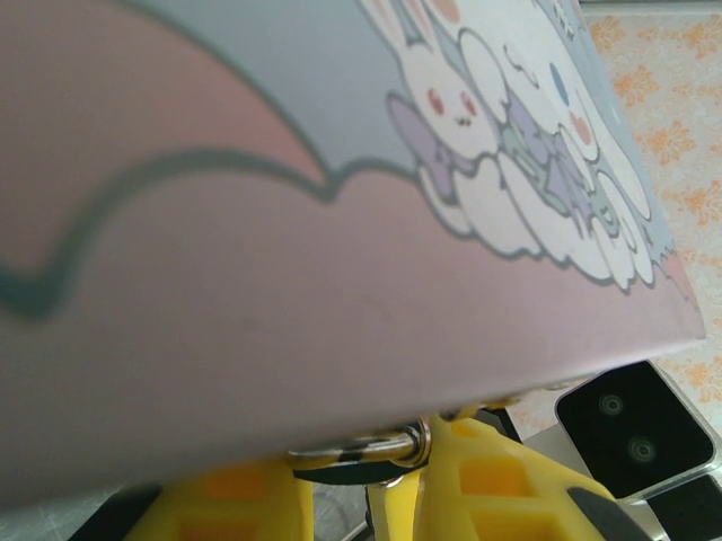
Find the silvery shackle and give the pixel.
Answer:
(372, 445)

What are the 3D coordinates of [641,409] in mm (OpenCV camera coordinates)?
(106, 51, 163)

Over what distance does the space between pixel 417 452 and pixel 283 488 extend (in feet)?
0.074

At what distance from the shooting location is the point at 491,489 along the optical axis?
0.063 meters

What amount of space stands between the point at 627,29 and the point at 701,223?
0.966ft

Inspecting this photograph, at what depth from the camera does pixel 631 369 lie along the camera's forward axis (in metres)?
0.171

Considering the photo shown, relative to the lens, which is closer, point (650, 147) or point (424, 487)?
point (424, 487)

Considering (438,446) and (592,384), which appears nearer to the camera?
(438,446)

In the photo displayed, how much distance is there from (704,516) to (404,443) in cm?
14.2

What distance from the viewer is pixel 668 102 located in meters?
0.594

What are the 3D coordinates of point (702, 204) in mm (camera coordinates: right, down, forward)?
(447, -86, 566)

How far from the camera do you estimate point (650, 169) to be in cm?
59.7

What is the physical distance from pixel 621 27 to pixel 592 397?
669 mm

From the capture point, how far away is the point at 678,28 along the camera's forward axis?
595 mm

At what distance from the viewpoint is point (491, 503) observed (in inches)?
2.32

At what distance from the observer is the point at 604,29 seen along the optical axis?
639 millimetres

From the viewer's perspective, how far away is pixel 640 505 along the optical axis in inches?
6.09

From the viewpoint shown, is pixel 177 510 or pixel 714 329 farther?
pixel 714 329
